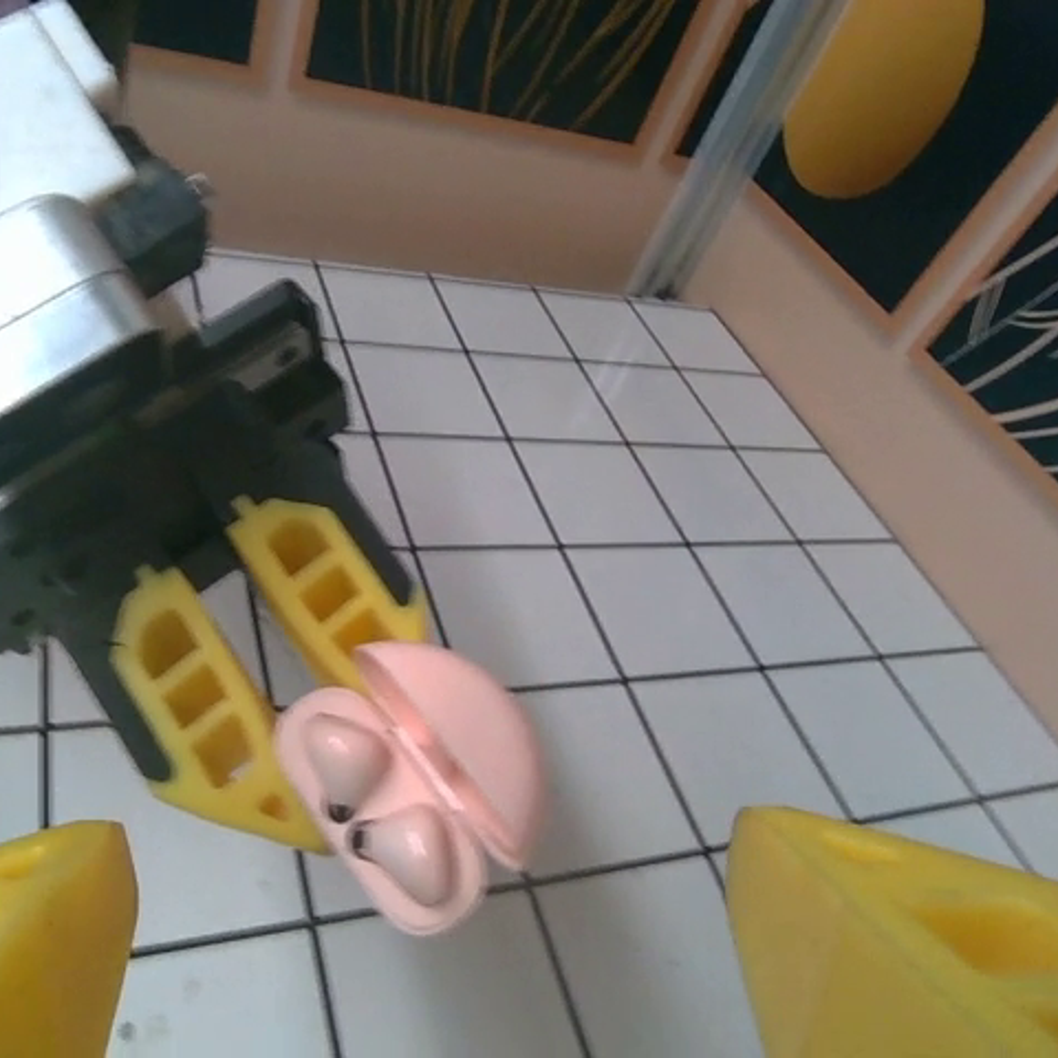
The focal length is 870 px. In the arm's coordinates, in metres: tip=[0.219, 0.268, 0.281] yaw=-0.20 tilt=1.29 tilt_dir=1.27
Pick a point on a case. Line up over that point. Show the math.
Case: pixel (441, 893)
Going straight down, the gripper lands: below the picture
Offset right in the picture ≈ 0.019 m
Offset up in the picture ≈ 0.020 m
Picture right, in the arm's axes = (cos(yaw), sin(yaw)) = (cos(-0.20), sin(-0.20)) = (0.980, -0.199)
Picture up, in the arm's axes = (-sin(yaw), cos(yaw)) = (0.199, 0.980)
Move = offset right × picture right + offset up × picture up = 0.019 × (0.980, -0.199) + 0.020 × (0.199, 0.980) = (0.023, 0.016) m
New position = tip + move = (0.219, 0.268) + (0.023, 0.016) = (0.242, 0.284) m
Distance to move = √(0.023² + 0.016²) = 0.028 m
Lined up to begin with (within 0.02 m)? 0.028 ≥ 0.02, so no
